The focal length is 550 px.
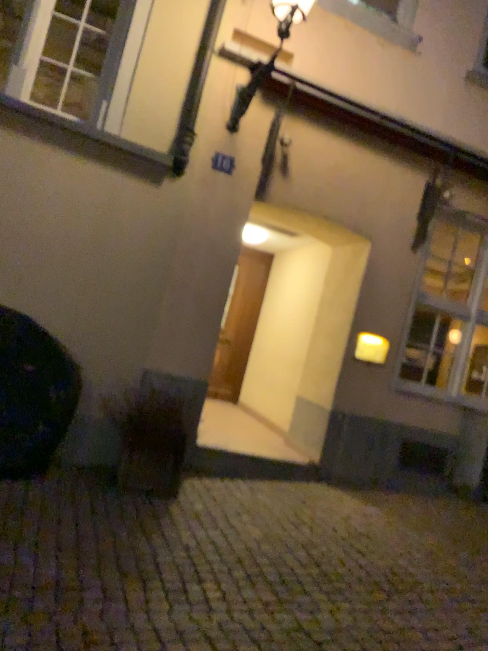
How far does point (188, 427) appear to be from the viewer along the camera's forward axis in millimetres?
4578

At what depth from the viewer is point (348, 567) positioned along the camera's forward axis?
358 cm

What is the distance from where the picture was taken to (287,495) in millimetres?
4695

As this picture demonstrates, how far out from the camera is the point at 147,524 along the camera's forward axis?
12.2 ft

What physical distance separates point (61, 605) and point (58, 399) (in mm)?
1966

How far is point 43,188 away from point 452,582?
4354 millimetres

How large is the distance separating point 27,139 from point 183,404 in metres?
2.57

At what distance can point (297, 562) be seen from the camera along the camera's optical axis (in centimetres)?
351

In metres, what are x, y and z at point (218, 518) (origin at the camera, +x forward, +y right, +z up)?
(3.99, -0.18, -1.46)

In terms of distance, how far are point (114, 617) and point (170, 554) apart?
817 millimetres

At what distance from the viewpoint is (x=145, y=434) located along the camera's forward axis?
4520 mm

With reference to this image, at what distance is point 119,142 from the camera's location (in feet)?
15.9

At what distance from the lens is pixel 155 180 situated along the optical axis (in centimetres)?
494

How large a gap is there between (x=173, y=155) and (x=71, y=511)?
308 cm

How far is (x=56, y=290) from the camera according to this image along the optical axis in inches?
186

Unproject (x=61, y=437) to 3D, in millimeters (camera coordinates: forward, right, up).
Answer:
(4465, -1488, -971)

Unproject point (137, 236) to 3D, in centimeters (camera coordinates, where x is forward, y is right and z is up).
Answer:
(493, -96, 74)
